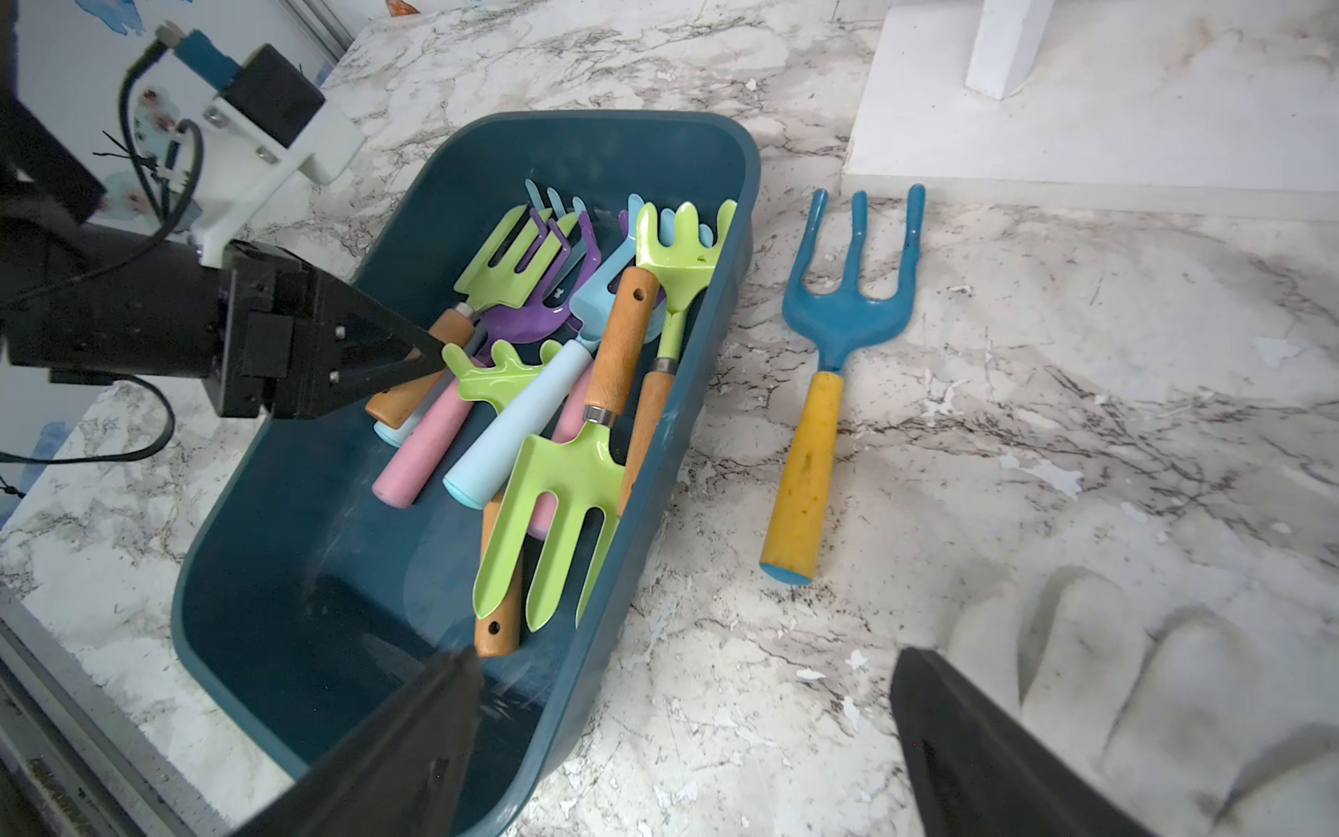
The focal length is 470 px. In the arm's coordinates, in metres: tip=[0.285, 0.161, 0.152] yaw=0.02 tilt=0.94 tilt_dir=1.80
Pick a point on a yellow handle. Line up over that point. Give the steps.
Yellow handle: pixel (792, 542)
Spot straight below the gripper: (758, 668)
Gap right in the image ≈ 0.022 m
Gap up in the image ≈ 0.049 m
Image right, in the arm's axes = (cos(yaw), sin(yaw)) = (cos(0.02), sin(0.02)) = (1.000, 0.020)
Image up, in the arm's axes = (-sin(yaw), cos(yaw)) = (-0.020, 1.000)
Move = gap right · image right + gap up · image up = 0.022 · (1.000, 0.020) + 0.049 · (-0.020, 1.000) = (0.021, 0.049) m
Target = tip + move = (0.285, 0.161) + (0.021, 0.049) = (0.306, 0.210) m
Length of the move = √(0.021² + 0.049²) = 0.053 m
Lined up before moving (within 0.02 m)? 0.053 ≥ 0.02, so no
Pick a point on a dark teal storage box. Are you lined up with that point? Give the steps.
Dark teal storage box: pixel (323, 585)
Spot straight below the gripper: (758, 668)
Gap right in the image ≈ -0.275 m
Gap up in the image ≈ 0.041 m
Image right, in the arm's axes = (cos(yaw), sin(yaw)) = (cos(0.02), sin(0.02)) = (1.000, 0.020)
Image up, in the arm's axes = (-sin(yaw), cos(yaw)) = (-0.020, 1.000)
Move = gap right · image right + gap up · image up = -0.275 · (1.000, 0.020) + 0.041 · (-0.020, 1.000) = (-0.276, 0.036) m
Target = tip + move = (0.285, 0.161) + (-0.276, 0.036) = (0.009, 0.197) m
Length of the move = √((-0.276)² + 0.036²) = 0.278 m
Lined up (within 0.02 m)? 0.278 ≥ 0.02, so no
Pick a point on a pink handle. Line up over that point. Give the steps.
Pink handle: pixel (415, 460)
Spot straight below the gripper: (758, 668)
Gap right in the image ≈ -0.200 m
Gap up in the image ≈ 0.104 m
Image right, in the arm's axes = (cos(yaw), sin(yaw)) = (cos(0.02), sin(0.02)) = (1.000, 0.020)
Image up, in the arm's axes = (-sin(yaw), cos(yaw)) = (-0.020, 1.000)
Move = gap right · image right + gap up · image up = -0.200 · (1.000, 0.020) + 0.104 · (-0.020, 1.000) = (-0.202, 0.100) m
Target = tip + move = (0.285, 0.161) + (-0.202, 0.100) = (0.083, 0.261) m
Length of the move = √((-0.202)² + 0.100²) = 0.225 m
Lined up before moving (within 0.02 m)? 0.225 ≥ 0.02, so no
